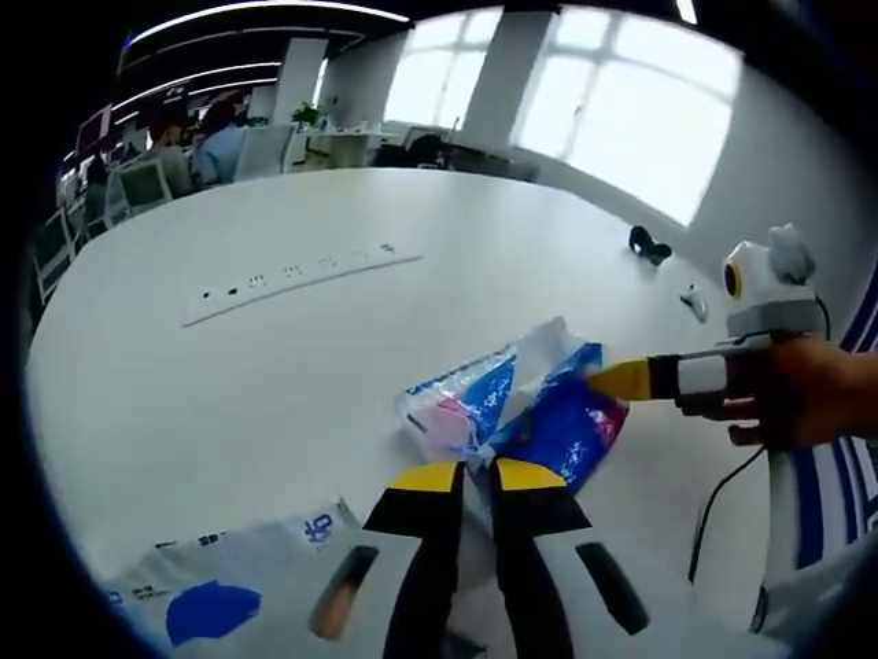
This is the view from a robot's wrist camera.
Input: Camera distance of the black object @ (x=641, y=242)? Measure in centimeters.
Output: about 81.0 cm
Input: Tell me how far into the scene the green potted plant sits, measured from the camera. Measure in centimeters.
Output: about 205.0 cm
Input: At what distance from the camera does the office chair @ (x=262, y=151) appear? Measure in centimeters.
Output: about 112.5 cm
